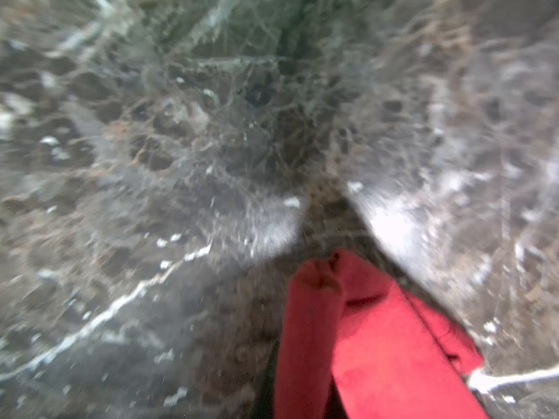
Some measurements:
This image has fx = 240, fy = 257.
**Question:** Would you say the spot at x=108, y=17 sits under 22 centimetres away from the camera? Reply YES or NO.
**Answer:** YES.

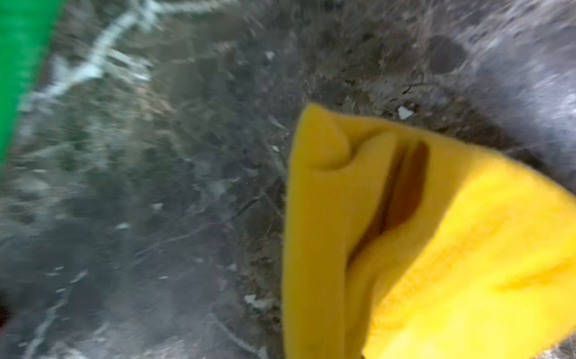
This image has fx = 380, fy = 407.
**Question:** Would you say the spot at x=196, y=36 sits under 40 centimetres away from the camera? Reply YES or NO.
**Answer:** YES.

